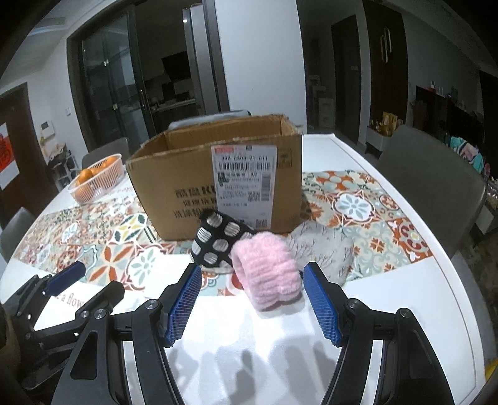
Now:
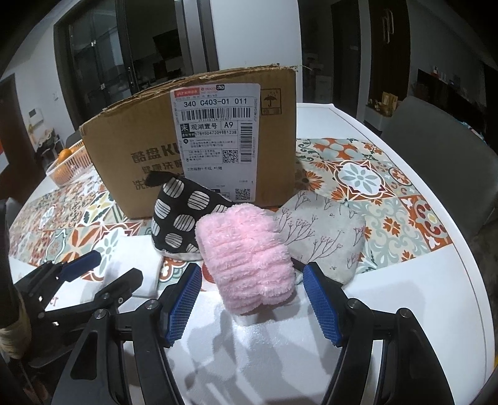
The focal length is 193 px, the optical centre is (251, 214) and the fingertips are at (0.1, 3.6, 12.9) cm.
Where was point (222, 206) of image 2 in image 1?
[248, 233]
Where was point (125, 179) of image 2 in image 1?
[165, 209]
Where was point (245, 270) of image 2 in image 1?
[269, 276]
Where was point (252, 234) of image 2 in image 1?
[273, 252]
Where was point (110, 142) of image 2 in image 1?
[157, 179]
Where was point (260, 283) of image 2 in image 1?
[278, 285]
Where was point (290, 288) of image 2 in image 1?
[298, 288]
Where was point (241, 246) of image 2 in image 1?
[266, 260]
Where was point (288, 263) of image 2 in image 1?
[297, 271]
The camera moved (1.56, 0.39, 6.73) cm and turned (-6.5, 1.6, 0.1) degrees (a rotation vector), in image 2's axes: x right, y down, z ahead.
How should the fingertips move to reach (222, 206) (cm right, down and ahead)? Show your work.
Same point in image 1: (248, 233)
Lens distortion: small
Corrected for the turn = (248, 233) rotated by (6.5, -1.6, -0.1) degrees = (243, 211)
Disparity in x = 243 - 222 = 21 px
Pixels from centre = 243 - 251 = -8 px
Depth = (focal length * move right - pixels from centre * move ahead) / disparity = (193 * 1.56 - (-8) * 6.73) / 21 = (301.08 - (-53.84)) / 21 = 354.92 / 21 = 16.9 cm
Right of the camera = (x - centre x) * depth / focal length = (222 - 251) * 16.9 / 193 = -2.5 cm
Down from the camera = (y - centre y) * depth / focal length = (206 - 214) * 16.9 / 193 = -0.7 cm
From the fingertips = (right, down, depth) - fingertips = (-2.5, -0.7, 16.9) - (0.1, 3.6, 12.9) = (-2.6, -4.3, 4.0) cm
If I closed now, would that point be between the fingertips? no
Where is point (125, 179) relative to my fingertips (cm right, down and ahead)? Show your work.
Same point in image 1: (165, 209)
Lens distortion: too large to triangulate
Estimated depth ≈ 18.2 cm
Right of the camera ≈ -14.4 cm
Down from the camera ≈ -4.0 cm
From the fingertips = (right, down, depth) - fingertips = (-14.4, -4.0, 18.2) - (0.1, 3.6, 12.9) = (-14.5, -7.6, 5.3) cm
If I closed now, would that point be between the fingertips? no
